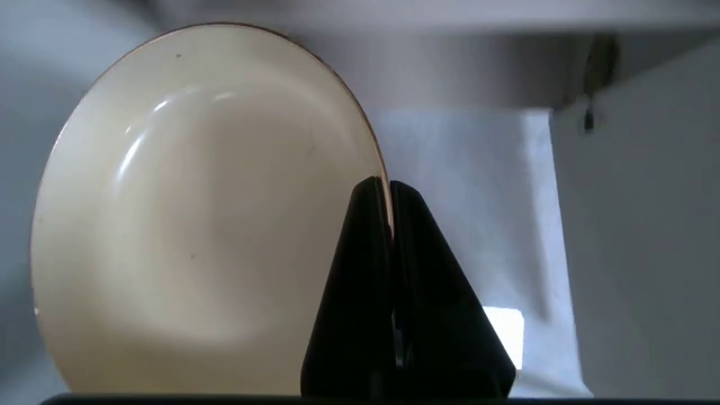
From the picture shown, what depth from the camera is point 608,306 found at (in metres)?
0.433

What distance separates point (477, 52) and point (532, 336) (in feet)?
1.618

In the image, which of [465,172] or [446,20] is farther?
[465,172]

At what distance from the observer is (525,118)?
64.0 cm

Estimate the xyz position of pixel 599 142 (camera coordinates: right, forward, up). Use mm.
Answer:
(268, 404, 67)

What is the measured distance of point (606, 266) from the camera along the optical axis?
422 millimetres

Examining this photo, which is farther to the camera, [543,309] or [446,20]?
[543,309]

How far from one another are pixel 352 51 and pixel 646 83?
36.6 centimetres

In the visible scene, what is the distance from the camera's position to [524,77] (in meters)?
0.519

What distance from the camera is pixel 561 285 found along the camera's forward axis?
2.084ft

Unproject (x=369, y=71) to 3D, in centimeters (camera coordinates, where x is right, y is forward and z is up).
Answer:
(1.7, 54.7, 19.6)

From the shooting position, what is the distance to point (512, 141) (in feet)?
2.104

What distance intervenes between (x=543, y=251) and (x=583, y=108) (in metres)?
0.293

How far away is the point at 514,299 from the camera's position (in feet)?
2.129

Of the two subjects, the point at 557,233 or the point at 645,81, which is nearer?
the point at 645,81

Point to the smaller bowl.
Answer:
(203,192)

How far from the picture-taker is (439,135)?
657 mm

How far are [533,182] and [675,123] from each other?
35.3cm
